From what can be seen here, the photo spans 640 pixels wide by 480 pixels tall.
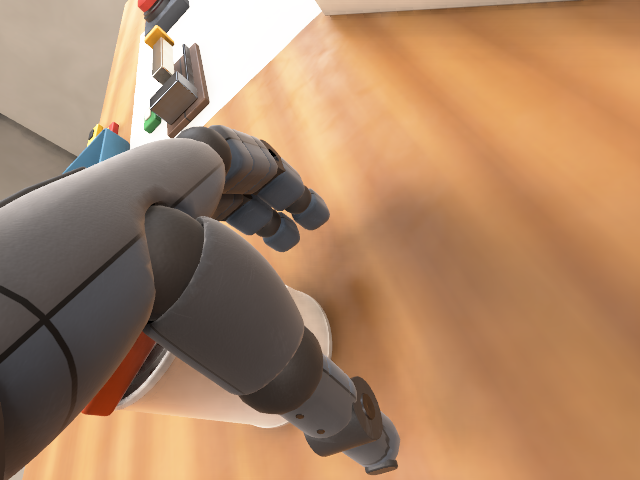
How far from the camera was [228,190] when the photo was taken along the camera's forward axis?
0.427ft

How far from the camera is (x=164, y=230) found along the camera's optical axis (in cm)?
6.9

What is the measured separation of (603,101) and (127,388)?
0.686ft

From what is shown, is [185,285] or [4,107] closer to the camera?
[185,285]

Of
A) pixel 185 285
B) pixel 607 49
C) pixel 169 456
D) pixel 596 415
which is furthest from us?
pixel 169 456

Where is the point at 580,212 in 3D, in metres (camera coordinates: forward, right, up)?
(0.141, 0.098, 0.010)

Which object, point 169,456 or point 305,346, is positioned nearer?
point 305,346

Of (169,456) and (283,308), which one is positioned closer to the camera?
(283,308)

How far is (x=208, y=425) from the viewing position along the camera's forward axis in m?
0.203

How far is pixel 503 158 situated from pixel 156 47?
458mm

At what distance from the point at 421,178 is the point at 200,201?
0.133m

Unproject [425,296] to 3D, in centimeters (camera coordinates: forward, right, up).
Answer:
(16.2, 4.6, -2.5)

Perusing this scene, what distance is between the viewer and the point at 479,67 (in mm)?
201

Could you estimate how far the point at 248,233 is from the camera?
170mm

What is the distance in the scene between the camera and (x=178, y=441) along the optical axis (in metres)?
0.211

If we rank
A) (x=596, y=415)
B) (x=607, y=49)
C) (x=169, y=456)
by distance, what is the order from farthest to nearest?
(x=169, y=456)
(x=607, y=49)
(x=596, y=415)

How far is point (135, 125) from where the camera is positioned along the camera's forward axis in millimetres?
524

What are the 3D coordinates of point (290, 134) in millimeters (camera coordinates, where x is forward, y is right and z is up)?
(281, -22, 80)

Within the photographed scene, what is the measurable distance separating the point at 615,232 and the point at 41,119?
331.8 cm

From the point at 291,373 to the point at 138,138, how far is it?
0.496 m

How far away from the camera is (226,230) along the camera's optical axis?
78 mm

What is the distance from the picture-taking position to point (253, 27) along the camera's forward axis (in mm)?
422

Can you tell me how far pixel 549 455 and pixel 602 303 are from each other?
52 mm
